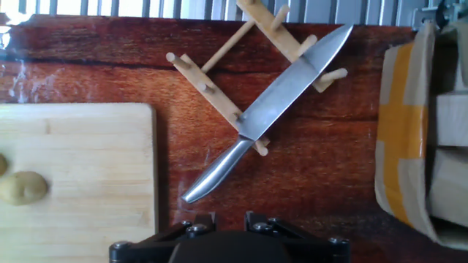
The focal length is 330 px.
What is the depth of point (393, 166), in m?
0.36
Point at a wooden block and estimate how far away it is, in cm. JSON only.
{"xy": [208, 90], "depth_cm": 41.1}
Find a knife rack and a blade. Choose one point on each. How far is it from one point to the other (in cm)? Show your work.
Knife rack: pixel (268, 22), depth ≈ 41.3 cm
Blade: pixel (300, 75), depth ≈ 40.2 cm
Offset across the image ≈ 7.8 cm
Depth offset = 41.3 - 40.2 = 1.1 cm
Distance = √(offset across the image² + depth offset²) = √(7.8² + 1.1²) = 7.9 cm
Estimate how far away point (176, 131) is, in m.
0.44
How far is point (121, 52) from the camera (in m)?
0.43
